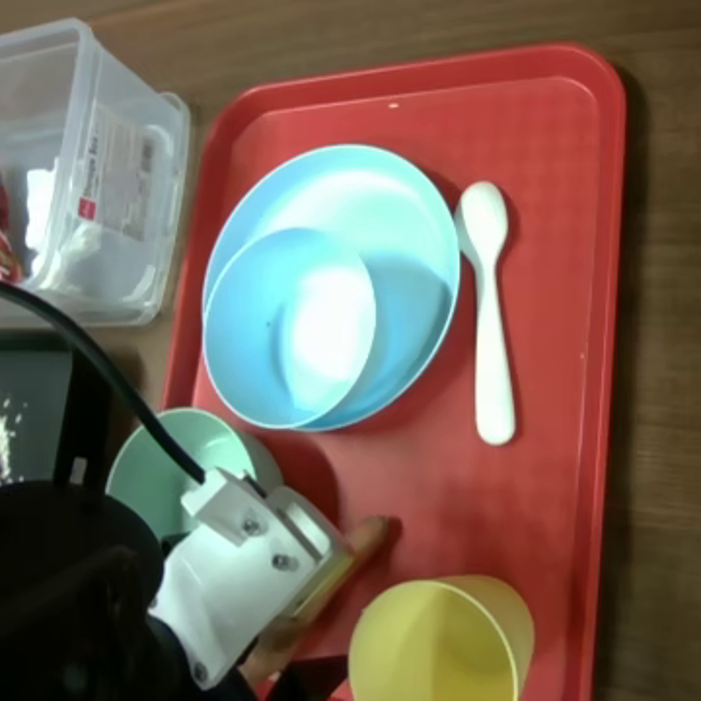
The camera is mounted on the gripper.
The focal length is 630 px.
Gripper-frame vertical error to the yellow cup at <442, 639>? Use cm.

21 centimetres down.

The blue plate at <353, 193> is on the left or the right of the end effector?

Left.

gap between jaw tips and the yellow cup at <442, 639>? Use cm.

27 centimetres.

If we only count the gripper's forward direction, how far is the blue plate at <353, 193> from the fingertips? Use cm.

34 centimetres.

